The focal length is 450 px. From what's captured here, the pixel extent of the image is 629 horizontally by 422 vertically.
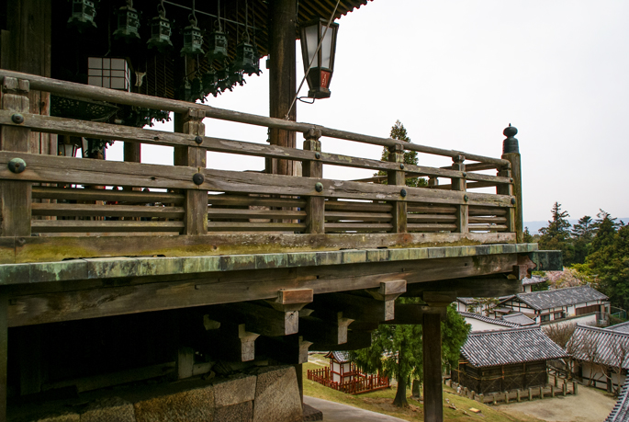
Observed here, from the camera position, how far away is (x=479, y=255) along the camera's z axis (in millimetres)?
5879

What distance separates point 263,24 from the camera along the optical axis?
27.4 feet

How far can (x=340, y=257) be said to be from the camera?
4203 millimetres

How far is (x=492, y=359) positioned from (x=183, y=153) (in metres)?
28.4

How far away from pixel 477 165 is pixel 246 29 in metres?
3.96

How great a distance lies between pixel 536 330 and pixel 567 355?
2.31 metres

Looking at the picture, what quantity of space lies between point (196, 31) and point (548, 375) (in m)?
32.7

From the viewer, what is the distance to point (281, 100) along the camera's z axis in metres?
6.31

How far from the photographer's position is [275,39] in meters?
6.29

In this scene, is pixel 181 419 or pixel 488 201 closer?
pixel 181 419

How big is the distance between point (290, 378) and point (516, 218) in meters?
3.89

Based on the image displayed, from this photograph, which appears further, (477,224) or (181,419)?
(477,224)

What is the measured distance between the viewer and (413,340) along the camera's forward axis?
17.6 m

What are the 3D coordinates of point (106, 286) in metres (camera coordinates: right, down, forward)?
(-1.50, 0.54, 3.24)

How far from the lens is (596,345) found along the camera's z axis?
3131 cm

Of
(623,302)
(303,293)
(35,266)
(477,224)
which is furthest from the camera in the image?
(623,302)

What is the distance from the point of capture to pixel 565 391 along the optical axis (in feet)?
93.6

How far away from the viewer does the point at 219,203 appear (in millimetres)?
3828

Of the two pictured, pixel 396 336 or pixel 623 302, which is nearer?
pixel 396 336

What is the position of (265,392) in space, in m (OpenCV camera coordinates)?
(-0.61, 2.27, 5.63)

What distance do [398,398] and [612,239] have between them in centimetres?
4332

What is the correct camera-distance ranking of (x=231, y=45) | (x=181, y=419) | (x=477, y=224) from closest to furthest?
1. (x=181, y=419)
2. (x=477, y=224)
3. (x=231, y=45)

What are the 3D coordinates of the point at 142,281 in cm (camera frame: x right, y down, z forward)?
(-129, 53, 338)
